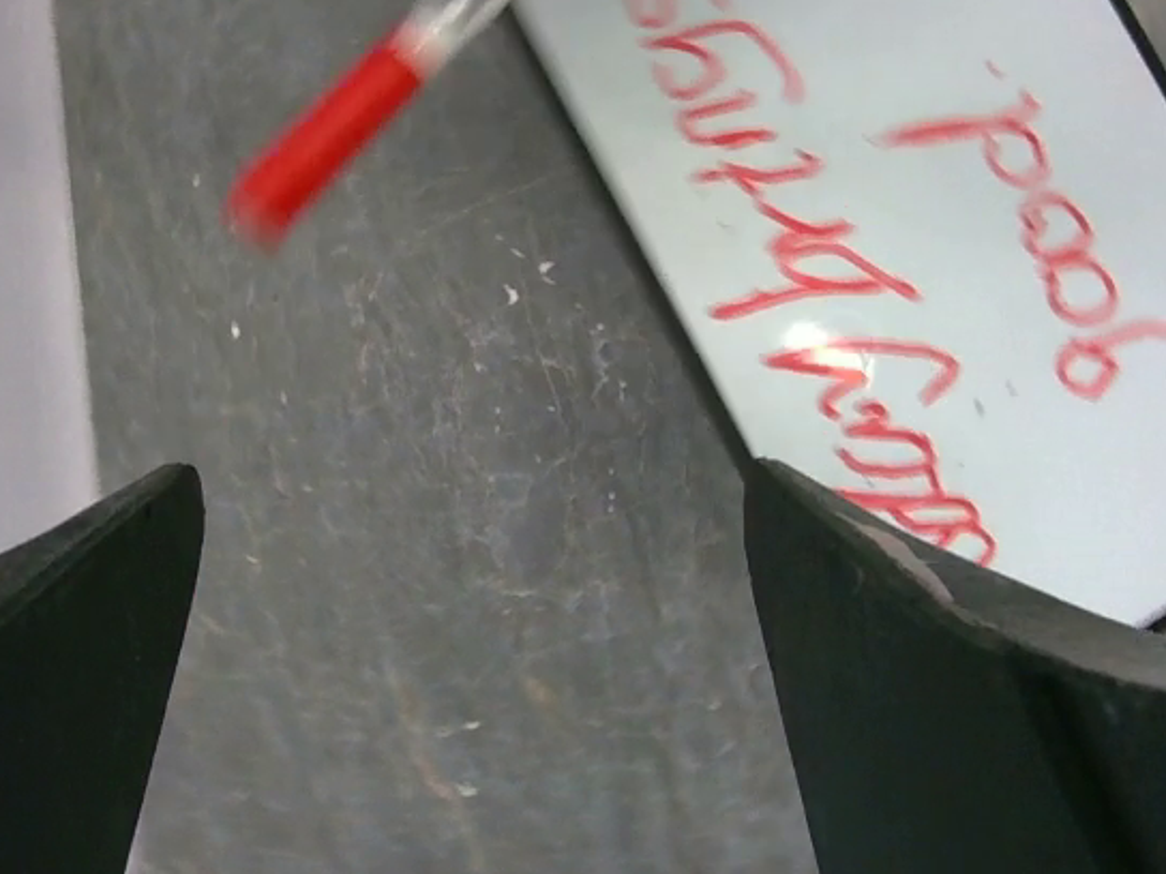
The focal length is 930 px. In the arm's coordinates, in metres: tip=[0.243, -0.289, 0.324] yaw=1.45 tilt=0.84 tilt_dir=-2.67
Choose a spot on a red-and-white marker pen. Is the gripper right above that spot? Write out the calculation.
Red-and-white marker pen: pixel (288, 178)
Going straight down, the gripper lands at: (758, 324)
Gap right in the picture: about -0.031 m
Gap up in the picture: about 0.048 m
Picture right, in the arm's axes = (cos(yaw), sin(yaw)) = (cos(1.45), sin(1.45)) = (0.121, 0.993)
Picture up, in the arm's axes = (-sin(yaw), cos(yaw)) = (-0.993, 0.121)
Move = gap right * picture right + gap up * picture up = -0.031 * (0.121, 0.993) + 0.048 * (-0.993, 0.121) = (-0.051, -0.025) m
Target = tip + move = (0.243, -0.289) + (-0.051, -0.025) = (0.192, -0.314) m
Length of the move = sqrt((-0.051)^2 + (-0.025)^2) = 0.057 m
Lined up (within 0.02 m)? 0.057 >= 0.02, so no
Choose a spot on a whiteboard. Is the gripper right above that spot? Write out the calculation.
Whiteboard: pixel (993, 335)
Going straight down, the gripper lands at: (758, 324)
Gap right in the picture: about 0.062 m
Gap up in the picture: about -0.007 m
Picture right, in the arm's axes = (cos(yaw), sin(yaw)) = (cos(1.45), sin(1.45)) = (0.121, 0.993)
Picture up, in the arm's axes = (-sin(yaw), cos(yaw)) = (-0.993, 0.121)
Move = gap right * picture right + gap up * picture up = 0.062 * (0.121, 0.993) + (-0.007) * (-0.993, 0.121) = (0.014, 0.061) m
Target = tip + move = (0.243, -0.289) + (0.014, 0.061) = (0.257, -0.228) m
Length of the move = sqrt(0.014^2 + 0.061^2) = 0.063 m
Lined up (within 0.02 m)? 0.063 >= 0.02, so no
